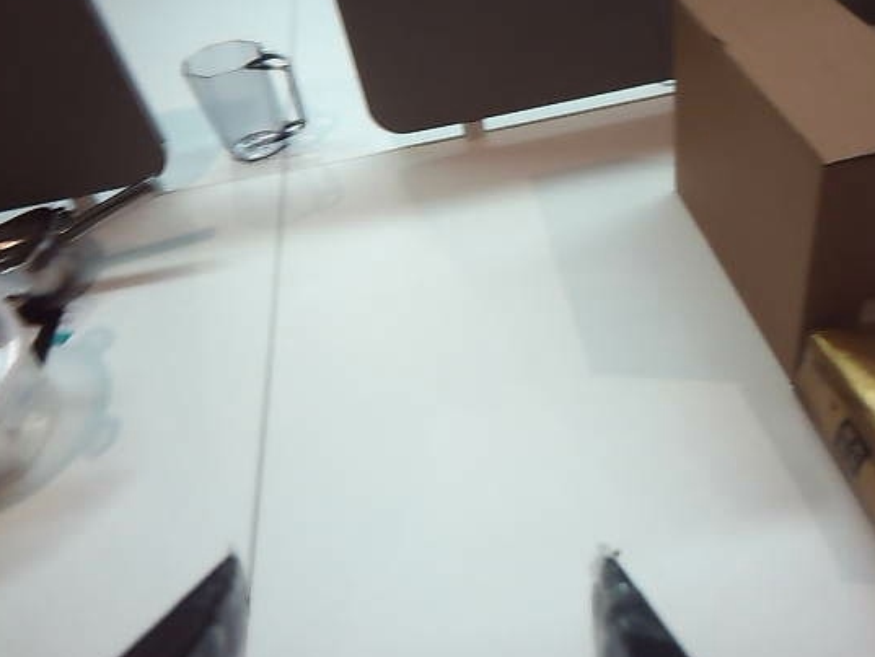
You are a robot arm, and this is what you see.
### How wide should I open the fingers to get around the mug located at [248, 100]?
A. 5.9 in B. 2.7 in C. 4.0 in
C

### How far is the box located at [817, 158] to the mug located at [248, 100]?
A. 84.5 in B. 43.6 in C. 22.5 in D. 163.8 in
C

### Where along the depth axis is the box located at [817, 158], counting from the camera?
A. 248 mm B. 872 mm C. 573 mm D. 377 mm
D

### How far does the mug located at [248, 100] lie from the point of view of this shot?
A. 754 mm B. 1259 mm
A

